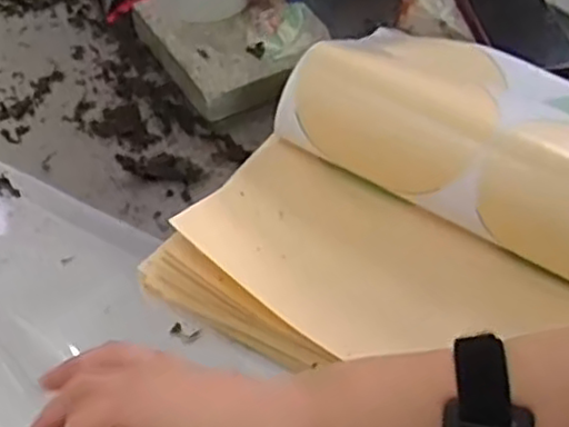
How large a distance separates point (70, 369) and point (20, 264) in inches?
7.55

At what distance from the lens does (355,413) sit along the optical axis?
0.308 m

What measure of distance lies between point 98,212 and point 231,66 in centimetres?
18.0

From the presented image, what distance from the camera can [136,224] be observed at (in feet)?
1.936

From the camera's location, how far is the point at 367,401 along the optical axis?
307 mm

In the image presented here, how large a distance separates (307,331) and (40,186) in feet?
0.845

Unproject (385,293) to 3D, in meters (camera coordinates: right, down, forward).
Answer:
(0.072, 0.059, 0.543)

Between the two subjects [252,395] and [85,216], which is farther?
[85,216]

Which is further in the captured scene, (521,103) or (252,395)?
(521,103)

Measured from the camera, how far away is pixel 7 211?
0.580m

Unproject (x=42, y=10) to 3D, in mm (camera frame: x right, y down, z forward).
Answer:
(-240, -198, 748)

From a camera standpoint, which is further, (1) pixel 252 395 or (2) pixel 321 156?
(2) pixel 321 156

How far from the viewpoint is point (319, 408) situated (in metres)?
0.312

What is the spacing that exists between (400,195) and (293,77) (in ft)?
0.413

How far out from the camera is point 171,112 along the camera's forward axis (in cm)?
67.0

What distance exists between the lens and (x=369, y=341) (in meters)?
0.506

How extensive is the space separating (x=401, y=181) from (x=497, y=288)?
0.109 metres

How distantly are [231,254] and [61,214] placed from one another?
0.155m

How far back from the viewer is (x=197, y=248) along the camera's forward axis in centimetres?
50.6

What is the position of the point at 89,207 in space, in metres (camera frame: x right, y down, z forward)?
(-0.157, -0.003, 0.593)

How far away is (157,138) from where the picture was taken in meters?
0.649
